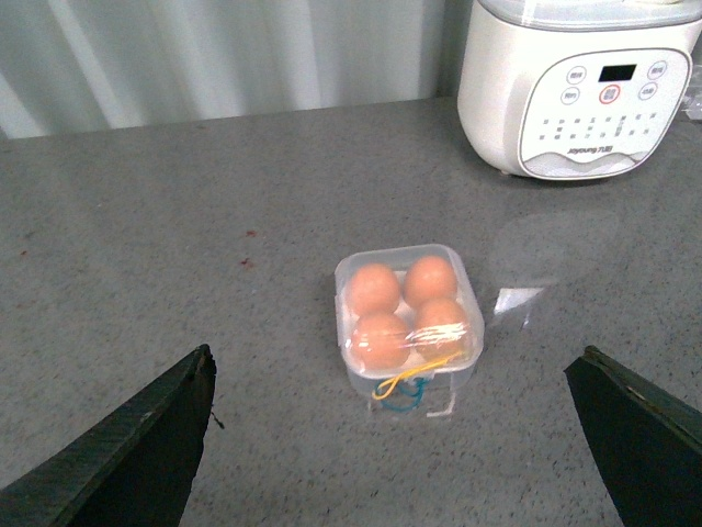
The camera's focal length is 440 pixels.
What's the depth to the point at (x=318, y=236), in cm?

Approx. 45.5 cm.

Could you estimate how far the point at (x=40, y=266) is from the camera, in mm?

Approx. 450 mm.

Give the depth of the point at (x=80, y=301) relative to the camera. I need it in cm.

Approx. 41.0 cm.

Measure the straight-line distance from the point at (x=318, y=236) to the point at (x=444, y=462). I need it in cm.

Approx. 25.3 cm.

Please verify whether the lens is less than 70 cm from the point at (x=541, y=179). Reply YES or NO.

YES.

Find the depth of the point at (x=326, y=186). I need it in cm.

Approx. 52.3 cm.

